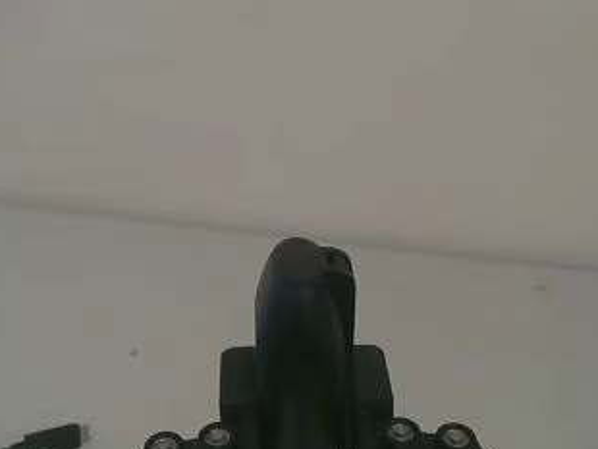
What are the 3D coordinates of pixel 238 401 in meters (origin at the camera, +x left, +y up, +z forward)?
(0.012, -0.036, 0.154)

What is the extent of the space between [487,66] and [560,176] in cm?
8.6

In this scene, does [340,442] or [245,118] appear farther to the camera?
[245,118]

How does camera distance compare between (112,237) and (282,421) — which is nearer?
(282,421)

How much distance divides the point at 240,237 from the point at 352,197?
79 mm

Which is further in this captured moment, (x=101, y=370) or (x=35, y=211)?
(x=35, y=211)

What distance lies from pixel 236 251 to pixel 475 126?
0.168 meters

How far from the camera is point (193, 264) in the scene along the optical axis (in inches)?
18.17

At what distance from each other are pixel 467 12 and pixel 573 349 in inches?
7.77

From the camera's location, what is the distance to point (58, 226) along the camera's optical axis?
49.5 cm

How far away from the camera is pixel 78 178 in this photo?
1.755ft

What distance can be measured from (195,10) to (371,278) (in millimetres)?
195

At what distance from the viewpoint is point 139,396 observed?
35.5 cm

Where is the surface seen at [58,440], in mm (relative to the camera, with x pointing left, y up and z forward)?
(104, -94, 326)

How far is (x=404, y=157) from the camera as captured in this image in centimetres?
49.1

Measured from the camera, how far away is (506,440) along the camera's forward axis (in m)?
0.349

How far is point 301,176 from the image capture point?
508 millimetres

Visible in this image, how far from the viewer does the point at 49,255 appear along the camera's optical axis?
0.463 meters

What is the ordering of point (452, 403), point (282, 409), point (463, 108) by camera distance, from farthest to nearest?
point (463, 108), point (452, 403), point (282, 409)

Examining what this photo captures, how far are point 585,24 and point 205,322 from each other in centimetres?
27.1

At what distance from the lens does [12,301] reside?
1.382 ft

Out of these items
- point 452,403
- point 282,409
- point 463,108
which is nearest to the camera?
point 282,409

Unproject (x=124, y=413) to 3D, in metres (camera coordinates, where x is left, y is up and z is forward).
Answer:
(0.080, -0.086, 0.345)
